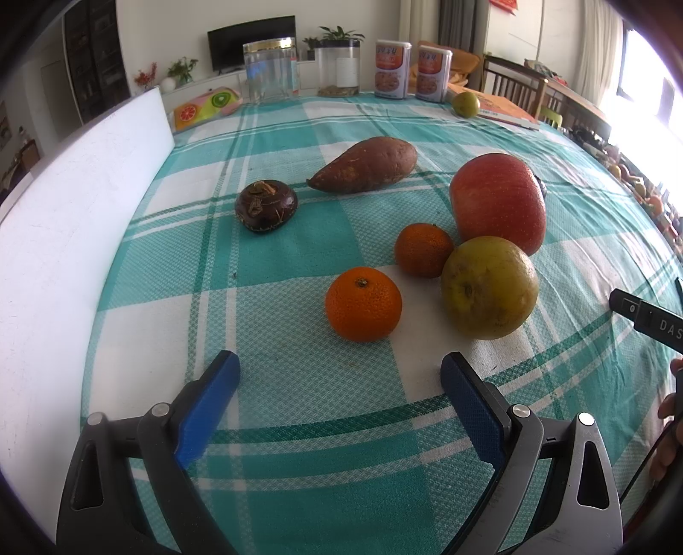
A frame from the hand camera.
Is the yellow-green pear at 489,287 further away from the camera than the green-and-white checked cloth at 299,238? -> No.
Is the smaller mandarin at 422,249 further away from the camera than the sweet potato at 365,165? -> No.
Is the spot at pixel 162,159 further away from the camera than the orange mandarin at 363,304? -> Yes.
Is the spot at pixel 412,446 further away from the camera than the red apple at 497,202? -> No.
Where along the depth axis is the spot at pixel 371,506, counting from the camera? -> 7.5 centimeters.
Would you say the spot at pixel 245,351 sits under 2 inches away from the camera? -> No.
